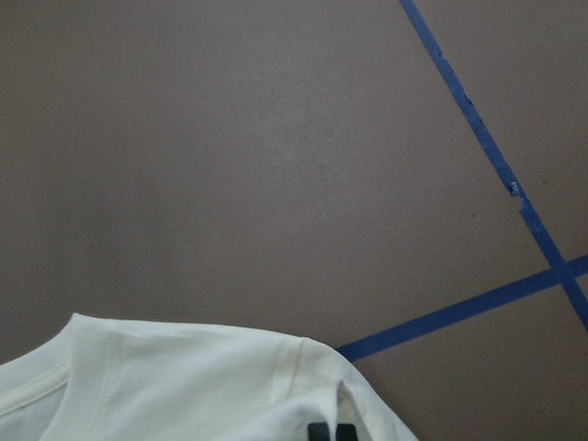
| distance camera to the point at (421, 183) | 28.1 centimetres. |
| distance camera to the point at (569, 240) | 26.5 centimetres. |
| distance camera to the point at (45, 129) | 30.3 centimetres. |
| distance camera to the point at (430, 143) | 29.1 centimetres. |
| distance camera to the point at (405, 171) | 28.5 centimetres. |
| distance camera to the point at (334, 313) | 25.3 centimetres. |
